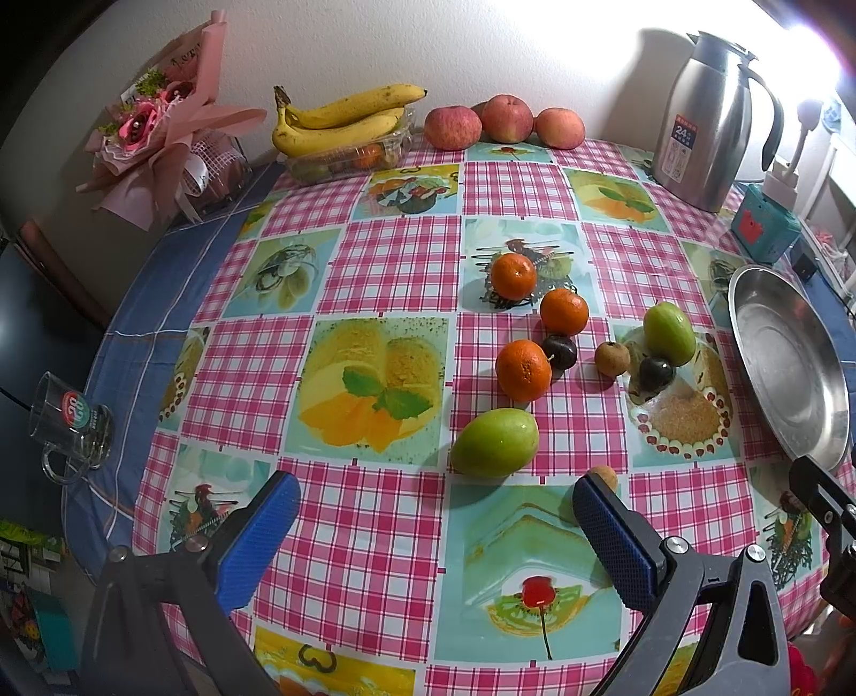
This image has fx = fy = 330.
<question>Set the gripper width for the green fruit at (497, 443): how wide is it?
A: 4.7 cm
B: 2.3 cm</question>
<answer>A</answer>
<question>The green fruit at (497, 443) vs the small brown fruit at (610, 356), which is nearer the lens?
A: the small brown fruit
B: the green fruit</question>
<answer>B</answer>
